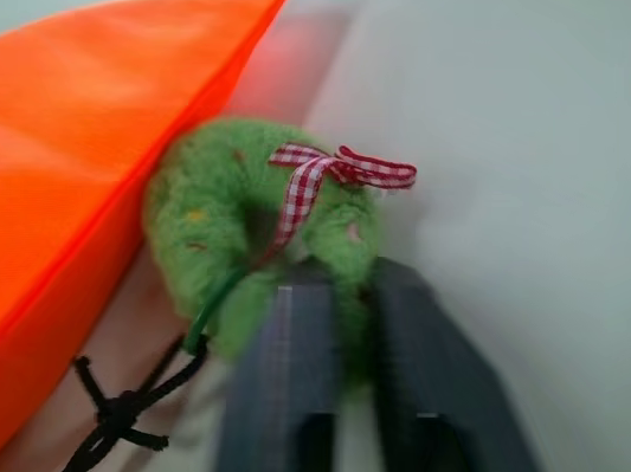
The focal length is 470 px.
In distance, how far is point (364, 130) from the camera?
0.13m

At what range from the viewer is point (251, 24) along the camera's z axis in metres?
0.14

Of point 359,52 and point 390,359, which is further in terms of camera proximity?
point 359,52

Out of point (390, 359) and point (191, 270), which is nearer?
point (390, 359)

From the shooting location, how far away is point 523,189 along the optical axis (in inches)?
4.38

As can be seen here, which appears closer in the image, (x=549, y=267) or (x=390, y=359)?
(x=390, y=359)

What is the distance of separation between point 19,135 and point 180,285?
6.4 cm

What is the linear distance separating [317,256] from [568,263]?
53 mm

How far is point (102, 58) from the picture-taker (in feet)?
0.45

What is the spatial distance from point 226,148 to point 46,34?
0.290 ft

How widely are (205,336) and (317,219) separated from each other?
0.109 ft

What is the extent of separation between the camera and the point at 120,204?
0.10m

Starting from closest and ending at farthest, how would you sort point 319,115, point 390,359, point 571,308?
1. point 390,359
2. point 571,308
3. point 319,115

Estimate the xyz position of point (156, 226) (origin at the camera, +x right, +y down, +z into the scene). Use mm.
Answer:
(-36, -2, 105)

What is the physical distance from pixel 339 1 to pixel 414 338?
0.468 feet

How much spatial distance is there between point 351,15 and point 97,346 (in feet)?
0.44

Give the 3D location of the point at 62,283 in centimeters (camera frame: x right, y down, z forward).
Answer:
(-5.4, 1.0, 9.8)

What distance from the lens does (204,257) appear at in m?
0.10

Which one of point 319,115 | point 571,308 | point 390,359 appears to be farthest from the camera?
point 319,115

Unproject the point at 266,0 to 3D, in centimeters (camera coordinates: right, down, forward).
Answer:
(-1.5, -7.5, 14.9)

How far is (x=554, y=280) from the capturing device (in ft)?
0.32

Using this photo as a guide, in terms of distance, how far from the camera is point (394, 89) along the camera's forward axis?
5.51 inches

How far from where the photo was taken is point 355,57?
0.501 ft
